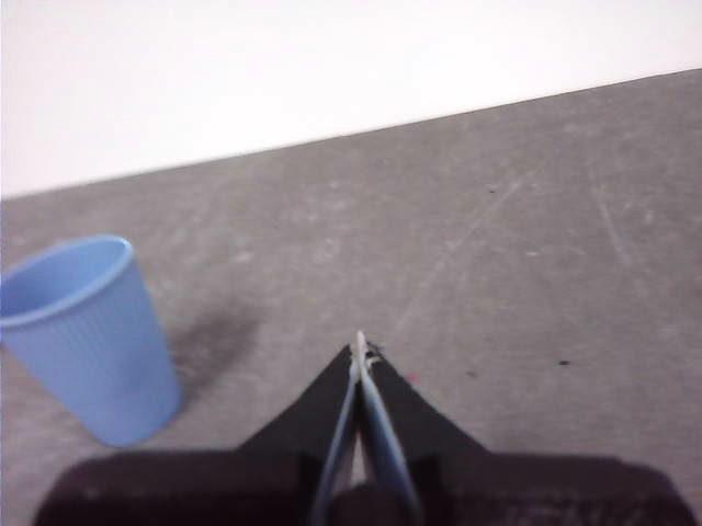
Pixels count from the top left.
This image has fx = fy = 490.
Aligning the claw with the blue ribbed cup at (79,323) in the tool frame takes 5 inches left and 2 inches down.
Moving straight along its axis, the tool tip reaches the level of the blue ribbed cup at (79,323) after 4 inches.
